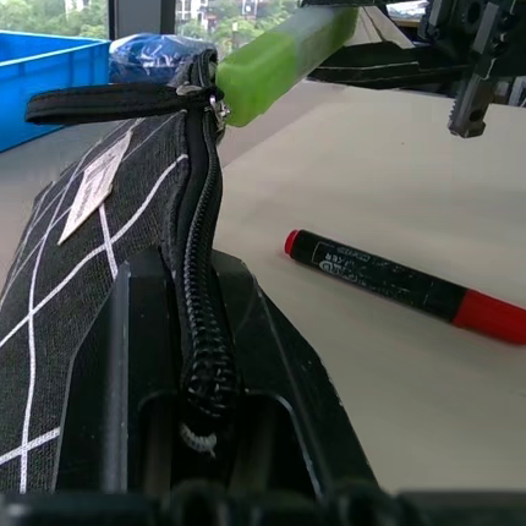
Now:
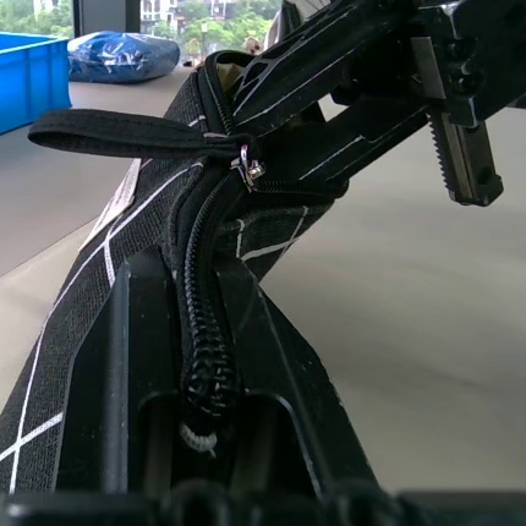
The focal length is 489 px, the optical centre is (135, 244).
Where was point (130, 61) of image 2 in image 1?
[168, 63]
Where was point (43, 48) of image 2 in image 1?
[86, 51]
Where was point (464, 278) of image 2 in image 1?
[521, 289]
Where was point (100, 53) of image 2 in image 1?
[139, 55]
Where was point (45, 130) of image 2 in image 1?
moved
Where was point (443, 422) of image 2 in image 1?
[509, 435]
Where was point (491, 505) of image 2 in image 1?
on the gripper
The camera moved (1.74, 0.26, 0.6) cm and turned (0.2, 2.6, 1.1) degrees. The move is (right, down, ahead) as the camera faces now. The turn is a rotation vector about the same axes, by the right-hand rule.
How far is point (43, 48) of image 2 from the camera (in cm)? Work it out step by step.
Same point in image 1: (86, 51)
Lens distortion: small
Corrected for the turn = (86, 51) rotated by (-0.2, -2.6, -1.1) degrees = (60, 53)
Shift in x = 60 − 43 = 17 px
Pixels from centre = 60 − 135 = -75 px
Depth = (focal length × move right − pixels from centre × move ahead) ÷ shift = (489 × 1.74 − (-75) × 0.6) ÷ 17 = (850.86 − (-45)) ÷ 17 = 895.86 ÷ 17 = 52.7 cm
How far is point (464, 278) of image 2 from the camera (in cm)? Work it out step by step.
Same point in image 1: (521, 289)
Lens distortion: too large to triangulate
Estimated depth ≈ 24.6 cm
